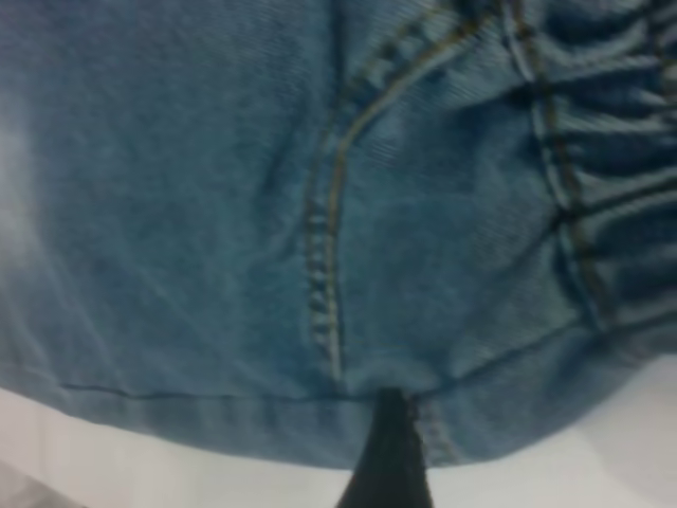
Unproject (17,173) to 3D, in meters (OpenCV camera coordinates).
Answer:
(-0.122, -0.034, 0.252)

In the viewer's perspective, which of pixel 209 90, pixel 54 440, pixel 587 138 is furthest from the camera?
pixel 54 440

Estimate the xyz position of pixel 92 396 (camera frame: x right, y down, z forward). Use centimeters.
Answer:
(-10.0, 5.7, 27.0)

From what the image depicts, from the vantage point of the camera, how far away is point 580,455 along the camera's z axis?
15.0cm

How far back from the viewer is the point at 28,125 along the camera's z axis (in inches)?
9.38

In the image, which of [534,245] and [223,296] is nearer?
[534,245]

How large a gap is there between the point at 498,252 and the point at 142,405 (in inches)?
6.54

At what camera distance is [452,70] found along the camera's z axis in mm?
132

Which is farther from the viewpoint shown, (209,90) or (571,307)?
(209,90)

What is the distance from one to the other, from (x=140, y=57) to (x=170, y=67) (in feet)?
0.043

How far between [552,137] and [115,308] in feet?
0.567

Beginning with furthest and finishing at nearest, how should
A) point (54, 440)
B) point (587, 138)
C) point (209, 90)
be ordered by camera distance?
point (54, 440)
point (209, 90)
point (587, 138)

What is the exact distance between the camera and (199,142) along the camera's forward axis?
187 mm

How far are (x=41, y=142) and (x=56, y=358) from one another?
9.6 centimetres

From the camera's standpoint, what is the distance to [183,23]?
0.177m

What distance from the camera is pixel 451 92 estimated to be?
0.134m

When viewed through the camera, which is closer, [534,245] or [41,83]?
[534,245]

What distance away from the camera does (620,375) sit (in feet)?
0.430

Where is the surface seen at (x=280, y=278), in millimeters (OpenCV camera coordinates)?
(-15, 6, 183)

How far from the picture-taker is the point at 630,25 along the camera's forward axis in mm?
111

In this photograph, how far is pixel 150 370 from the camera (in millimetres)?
237

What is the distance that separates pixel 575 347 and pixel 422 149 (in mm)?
53

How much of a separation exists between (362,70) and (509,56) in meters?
0.034
